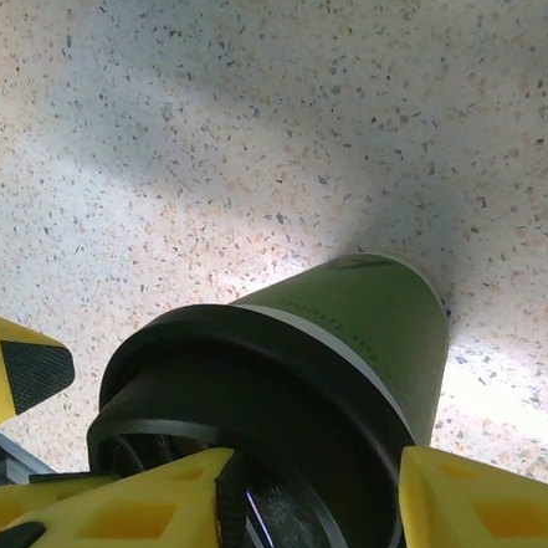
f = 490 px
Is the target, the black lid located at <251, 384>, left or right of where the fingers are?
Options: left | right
left

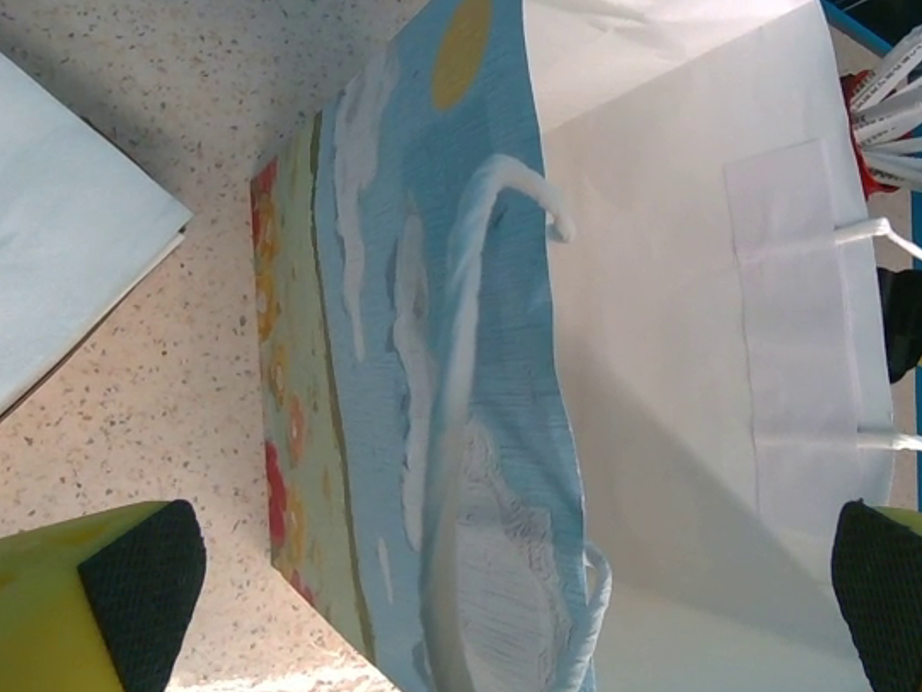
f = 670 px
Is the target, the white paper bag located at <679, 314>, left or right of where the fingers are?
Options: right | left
right

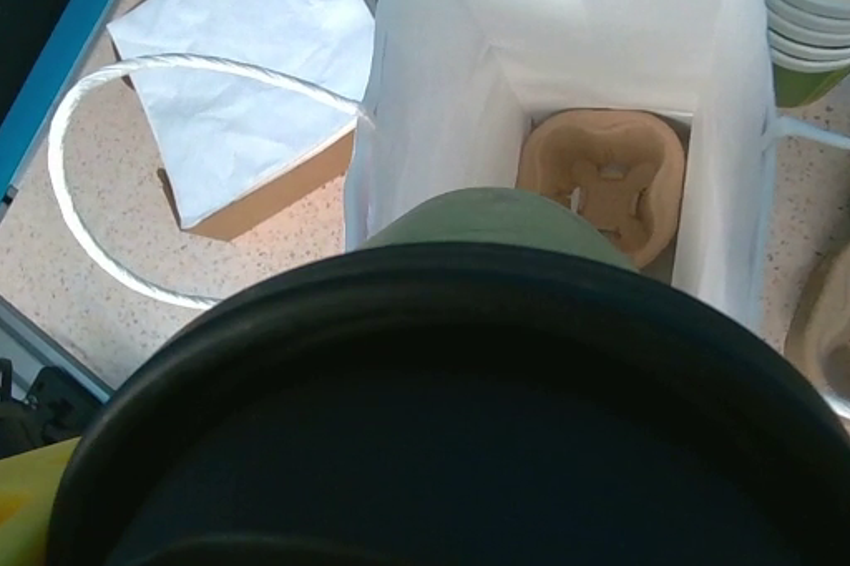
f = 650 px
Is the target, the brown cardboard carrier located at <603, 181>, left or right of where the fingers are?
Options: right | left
right

